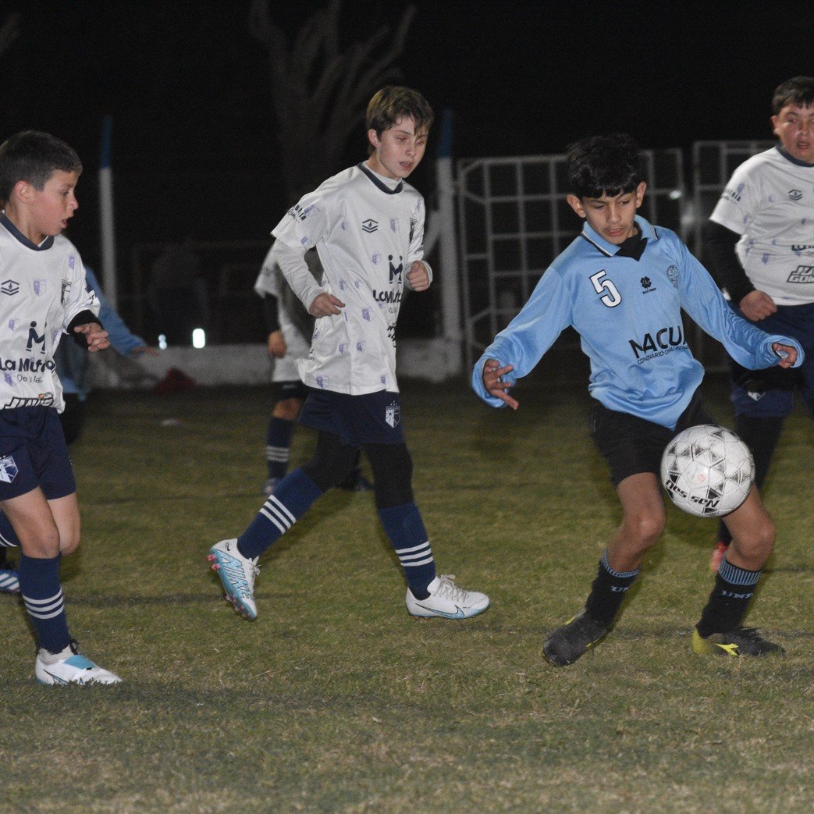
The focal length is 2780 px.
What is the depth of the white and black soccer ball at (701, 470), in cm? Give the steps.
Edges: (660, 470), (753, 470)
Physical size ≈ 28.4 cm
Apparent size = 753 - 660 = 93 px
Distance = focal length × physical size / apparent size = 2780 × 28.4 / 93 = 848.9 cm
